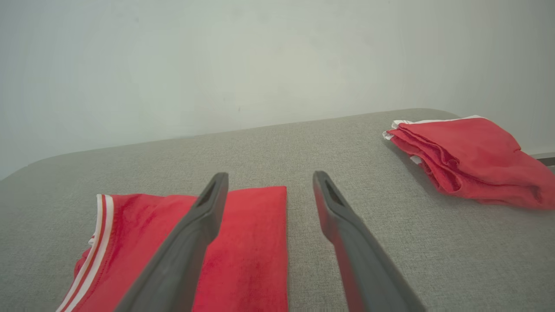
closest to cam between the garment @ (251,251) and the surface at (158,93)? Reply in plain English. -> The garment @ (251,251) is in front.
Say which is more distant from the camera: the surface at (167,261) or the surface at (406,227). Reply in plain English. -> It would be the surface at (406,227).
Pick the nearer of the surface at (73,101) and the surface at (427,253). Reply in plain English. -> Closer: the surface at (427,253)
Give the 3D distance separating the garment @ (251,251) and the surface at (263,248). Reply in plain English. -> Looks like 1.1 cm.
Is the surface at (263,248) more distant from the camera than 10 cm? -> yes
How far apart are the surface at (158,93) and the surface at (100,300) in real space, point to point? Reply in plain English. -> Best guess: 54.3 cm.
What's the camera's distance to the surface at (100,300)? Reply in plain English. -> Close to 17.6 cm.
